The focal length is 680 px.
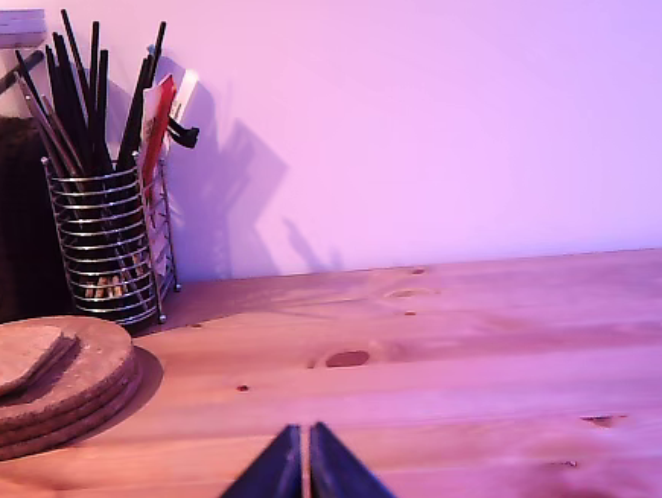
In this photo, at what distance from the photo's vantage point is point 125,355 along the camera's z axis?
48.1 cm

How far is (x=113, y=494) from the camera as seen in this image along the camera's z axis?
0.403 meters

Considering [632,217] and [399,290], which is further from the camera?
[632,217]

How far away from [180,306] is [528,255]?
1.224 feet

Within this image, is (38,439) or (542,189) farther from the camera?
(542,189)

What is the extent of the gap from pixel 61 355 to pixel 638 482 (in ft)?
1.227

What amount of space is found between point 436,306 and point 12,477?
36.8cm

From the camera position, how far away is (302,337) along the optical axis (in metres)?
0.588

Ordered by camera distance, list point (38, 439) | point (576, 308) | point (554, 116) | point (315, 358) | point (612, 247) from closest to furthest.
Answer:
1. point (38, 439)
2. point (315, 358)
3. point (576, 308)
4. point (554, 116)
5. point (612, 247)

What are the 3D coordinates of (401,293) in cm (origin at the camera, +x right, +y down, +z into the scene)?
(6.6, 4.2, 65.6)

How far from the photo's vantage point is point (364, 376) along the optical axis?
0.512 m

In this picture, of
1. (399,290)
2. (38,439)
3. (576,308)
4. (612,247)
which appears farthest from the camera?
(612,247)

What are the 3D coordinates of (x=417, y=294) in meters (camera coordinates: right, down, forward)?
(0.081, 0.043, 0.648)

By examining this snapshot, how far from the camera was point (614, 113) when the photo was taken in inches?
27.96

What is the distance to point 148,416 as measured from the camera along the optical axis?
48.6cm

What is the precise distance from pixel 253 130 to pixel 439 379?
33.1cm

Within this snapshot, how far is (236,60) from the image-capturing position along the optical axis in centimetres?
67.1

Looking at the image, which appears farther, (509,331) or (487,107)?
(487,107)

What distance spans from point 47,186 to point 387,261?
35.6cm

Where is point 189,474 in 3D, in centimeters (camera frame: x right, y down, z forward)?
(-8.8, 14.1, 41.5)

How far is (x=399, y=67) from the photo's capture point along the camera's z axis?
68.4 cm

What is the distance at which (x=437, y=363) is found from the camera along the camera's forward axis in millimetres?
522

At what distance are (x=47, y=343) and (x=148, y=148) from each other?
0.629 ft
